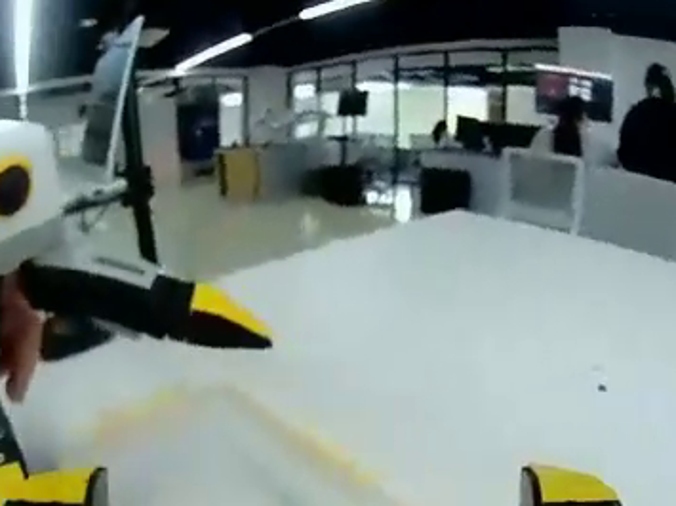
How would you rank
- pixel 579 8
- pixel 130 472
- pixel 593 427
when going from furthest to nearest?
pixel 579 8 → pixel 593 427 → pixel 130 472

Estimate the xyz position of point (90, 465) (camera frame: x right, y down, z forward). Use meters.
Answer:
(-0.174, 0.149, 0.217)

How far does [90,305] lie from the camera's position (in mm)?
179

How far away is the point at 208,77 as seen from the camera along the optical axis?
476.6 centimetres

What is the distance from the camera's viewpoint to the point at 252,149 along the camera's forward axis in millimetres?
4616

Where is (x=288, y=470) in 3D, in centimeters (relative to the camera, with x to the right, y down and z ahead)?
(-3.1, 14.2, 23.4)

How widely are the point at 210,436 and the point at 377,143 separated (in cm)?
489.2

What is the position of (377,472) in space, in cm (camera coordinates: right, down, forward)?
(2.8, 14.1, 23.3)

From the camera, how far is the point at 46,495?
2.57 inches

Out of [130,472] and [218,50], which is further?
[218,50]

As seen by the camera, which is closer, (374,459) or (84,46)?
(374,459)

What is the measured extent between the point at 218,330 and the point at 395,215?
4.072m

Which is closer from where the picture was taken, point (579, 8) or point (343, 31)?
point (579, 8)

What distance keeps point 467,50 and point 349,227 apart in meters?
3.005

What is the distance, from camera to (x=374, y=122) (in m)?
4.956

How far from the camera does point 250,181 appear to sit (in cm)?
470.3

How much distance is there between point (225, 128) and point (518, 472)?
5.359 meters

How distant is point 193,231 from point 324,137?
6.669 ft

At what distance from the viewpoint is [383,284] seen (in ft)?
1.788

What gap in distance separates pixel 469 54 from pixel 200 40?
11.489 feet

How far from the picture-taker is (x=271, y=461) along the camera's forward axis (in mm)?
243

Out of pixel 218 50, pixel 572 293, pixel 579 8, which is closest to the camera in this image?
pixel 572 293

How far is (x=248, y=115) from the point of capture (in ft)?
16.570
